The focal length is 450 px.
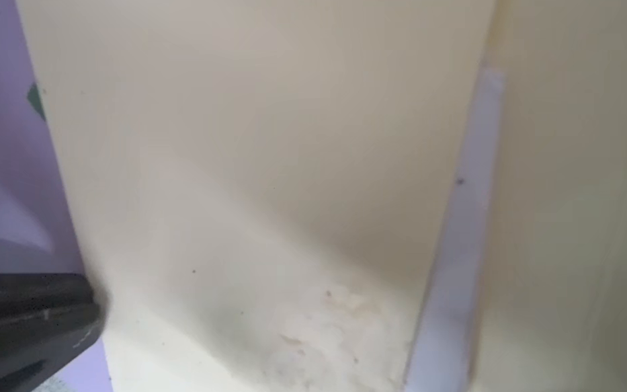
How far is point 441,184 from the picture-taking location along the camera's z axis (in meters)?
0.073

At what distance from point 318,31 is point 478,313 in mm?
52

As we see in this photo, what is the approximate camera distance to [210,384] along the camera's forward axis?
0.109 meters

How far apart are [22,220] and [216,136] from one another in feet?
0.228

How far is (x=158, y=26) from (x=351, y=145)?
40mm

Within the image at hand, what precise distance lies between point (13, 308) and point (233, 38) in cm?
7.4

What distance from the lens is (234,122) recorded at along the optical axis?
0.263ft

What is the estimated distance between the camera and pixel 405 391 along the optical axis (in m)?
0.090

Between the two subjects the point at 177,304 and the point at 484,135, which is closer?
the point at 484,135

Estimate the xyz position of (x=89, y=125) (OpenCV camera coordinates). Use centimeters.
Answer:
(-4.9, -1.4, 9.5)

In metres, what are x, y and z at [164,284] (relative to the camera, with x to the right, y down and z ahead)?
(-0.035, 0.019, 0.102)

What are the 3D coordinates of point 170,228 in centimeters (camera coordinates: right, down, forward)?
(-3.2, 0.7, 9.6)

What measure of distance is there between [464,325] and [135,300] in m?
0.075

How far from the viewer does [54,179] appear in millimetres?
105

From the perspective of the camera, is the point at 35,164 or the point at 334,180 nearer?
the point at 334,180

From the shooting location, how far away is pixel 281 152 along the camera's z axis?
0.260 feet

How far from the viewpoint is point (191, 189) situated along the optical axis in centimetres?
9.0

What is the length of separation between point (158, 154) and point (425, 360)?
0.211 ft

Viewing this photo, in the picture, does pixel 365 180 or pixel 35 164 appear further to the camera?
pixel 35 164

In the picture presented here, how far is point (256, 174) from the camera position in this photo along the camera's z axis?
0.082 metres

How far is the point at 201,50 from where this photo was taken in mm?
78
